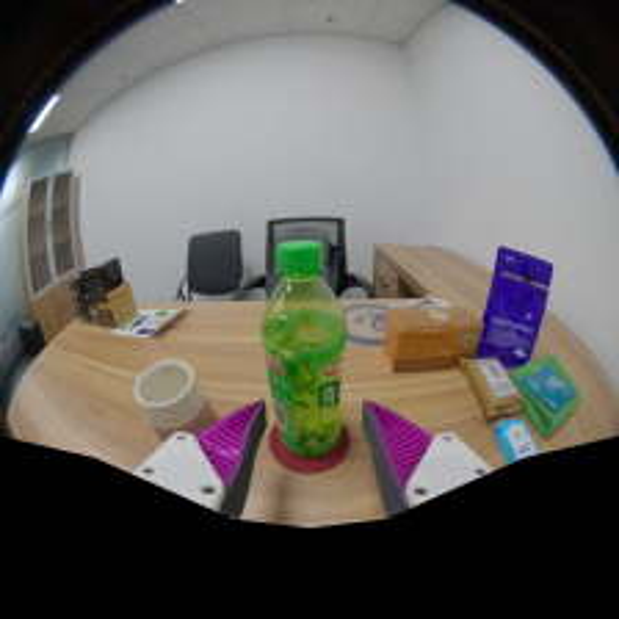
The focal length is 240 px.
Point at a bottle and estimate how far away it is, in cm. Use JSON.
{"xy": [305, 324], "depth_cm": 14.3}
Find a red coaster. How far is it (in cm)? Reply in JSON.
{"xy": [280, 451], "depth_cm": 21.9}
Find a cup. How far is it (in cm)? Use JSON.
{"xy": [169, 391], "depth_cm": 23.9}
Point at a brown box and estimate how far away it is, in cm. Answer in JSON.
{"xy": [415, 338], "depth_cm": 30.1}
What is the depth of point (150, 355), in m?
0.373
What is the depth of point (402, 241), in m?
1.575
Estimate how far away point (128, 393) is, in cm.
27.5
